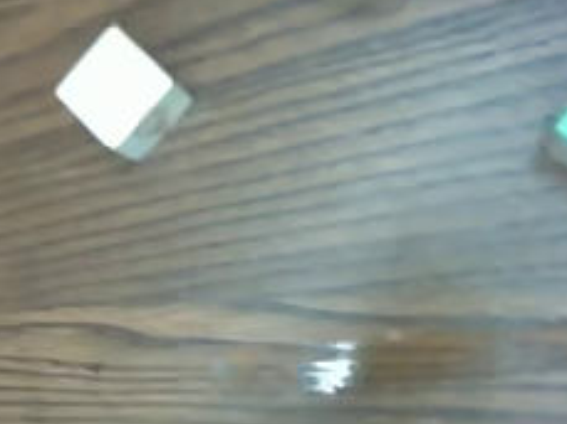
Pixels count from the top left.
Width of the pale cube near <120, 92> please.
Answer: ~4 cm.
